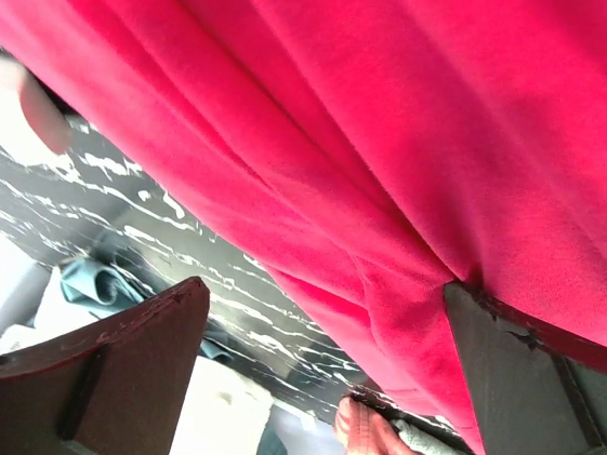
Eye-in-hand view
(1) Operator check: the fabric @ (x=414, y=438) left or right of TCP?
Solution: Right.
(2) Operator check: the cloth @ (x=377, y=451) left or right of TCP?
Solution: Right.
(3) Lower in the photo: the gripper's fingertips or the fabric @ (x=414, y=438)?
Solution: The fabric @ (x=414, y=438).
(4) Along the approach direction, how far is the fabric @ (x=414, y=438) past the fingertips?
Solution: About 0.6 cm.
